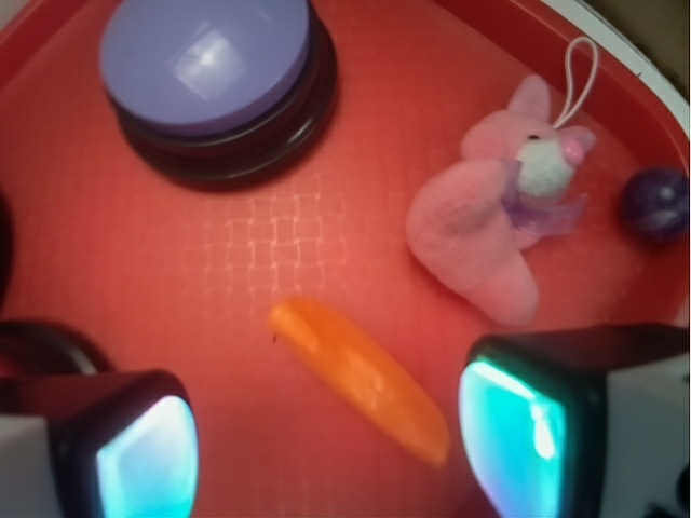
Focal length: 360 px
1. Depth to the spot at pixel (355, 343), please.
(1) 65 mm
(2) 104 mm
2
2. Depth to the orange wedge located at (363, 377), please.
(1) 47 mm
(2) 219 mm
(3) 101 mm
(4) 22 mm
3
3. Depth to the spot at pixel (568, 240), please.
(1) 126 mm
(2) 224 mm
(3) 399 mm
1
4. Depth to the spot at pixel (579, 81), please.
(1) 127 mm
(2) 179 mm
1
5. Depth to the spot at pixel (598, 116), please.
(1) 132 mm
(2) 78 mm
1
